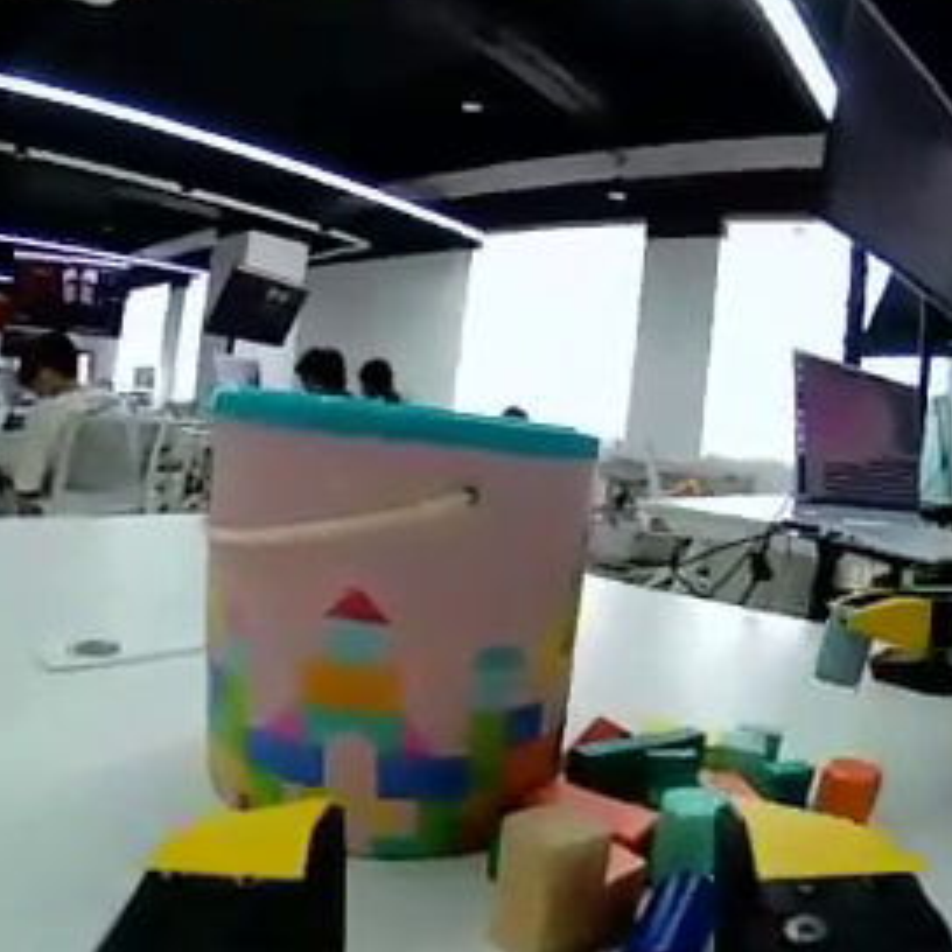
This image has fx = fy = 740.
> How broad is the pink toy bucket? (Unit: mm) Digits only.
164
